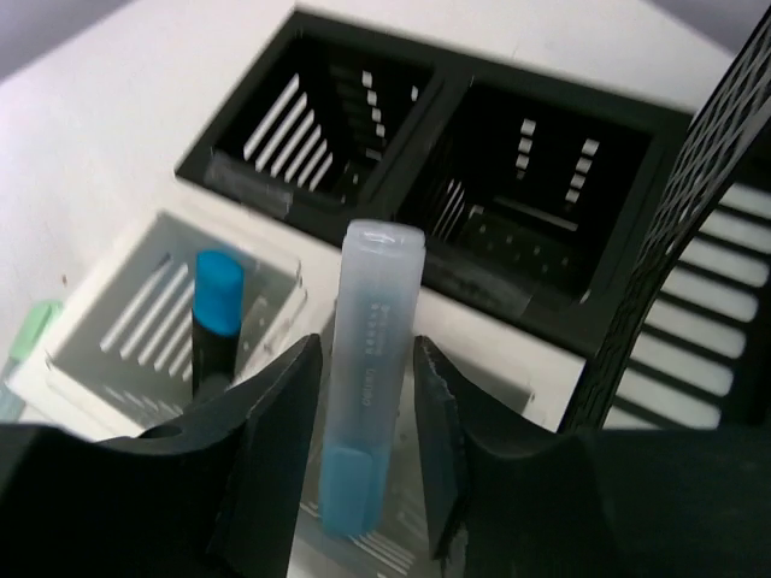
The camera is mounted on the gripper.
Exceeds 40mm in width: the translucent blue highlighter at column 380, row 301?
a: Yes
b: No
b
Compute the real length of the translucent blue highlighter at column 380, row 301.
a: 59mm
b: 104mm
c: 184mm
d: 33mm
b
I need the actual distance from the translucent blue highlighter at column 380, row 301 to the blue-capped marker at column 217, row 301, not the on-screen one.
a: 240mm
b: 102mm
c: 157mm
b
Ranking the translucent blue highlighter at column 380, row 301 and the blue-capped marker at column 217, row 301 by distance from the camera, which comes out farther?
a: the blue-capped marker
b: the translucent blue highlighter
a
